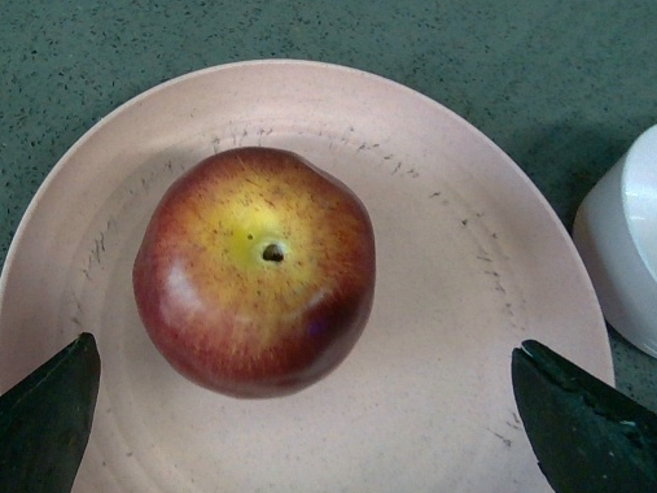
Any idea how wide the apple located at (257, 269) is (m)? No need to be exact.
0.07
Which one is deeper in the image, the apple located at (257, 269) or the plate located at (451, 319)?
plate
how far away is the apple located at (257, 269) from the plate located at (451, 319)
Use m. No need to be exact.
0.11
